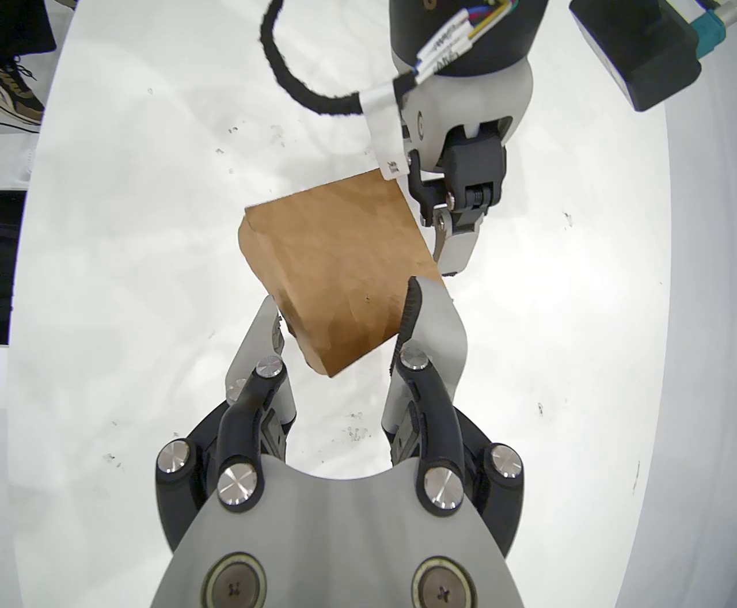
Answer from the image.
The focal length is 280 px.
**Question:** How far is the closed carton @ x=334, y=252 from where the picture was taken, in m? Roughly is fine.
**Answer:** 0.12 metres

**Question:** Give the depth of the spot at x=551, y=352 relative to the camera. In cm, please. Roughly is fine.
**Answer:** 24 centimetres

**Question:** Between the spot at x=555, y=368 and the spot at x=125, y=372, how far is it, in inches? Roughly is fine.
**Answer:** 14 inches

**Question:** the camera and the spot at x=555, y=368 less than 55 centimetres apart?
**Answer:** yes

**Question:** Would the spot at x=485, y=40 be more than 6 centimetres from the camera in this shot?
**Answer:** yes

